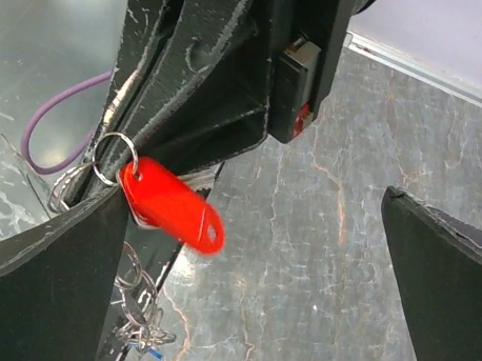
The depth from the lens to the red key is 6.2 in.
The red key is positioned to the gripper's left.
